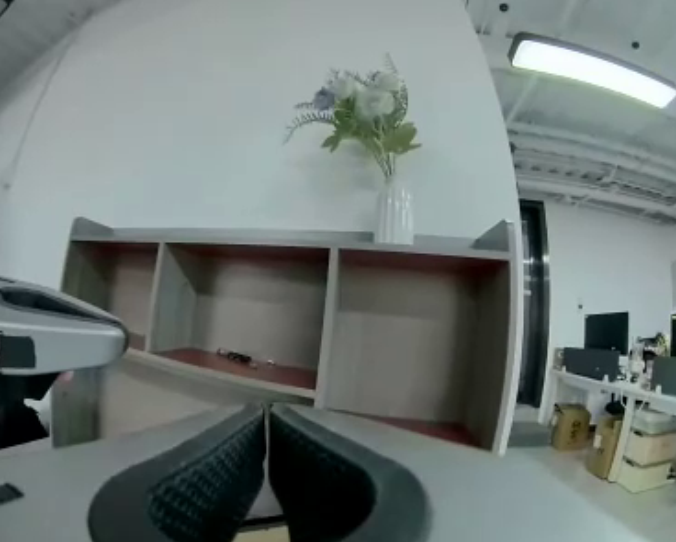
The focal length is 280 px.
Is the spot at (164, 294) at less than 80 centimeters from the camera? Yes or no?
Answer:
Yes
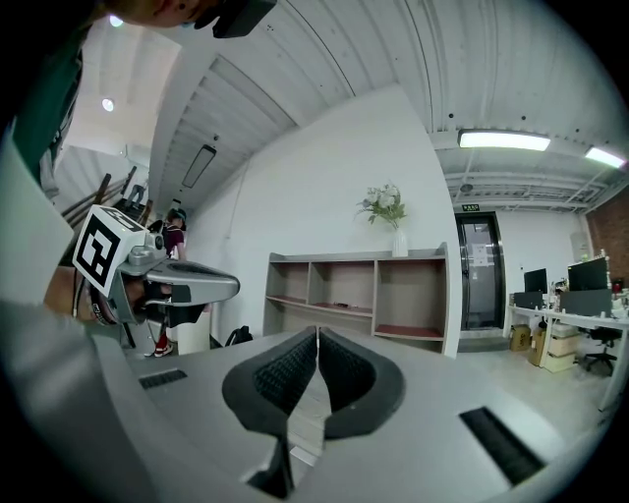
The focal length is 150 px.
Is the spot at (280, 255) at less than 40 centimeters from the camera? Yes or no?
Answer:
No
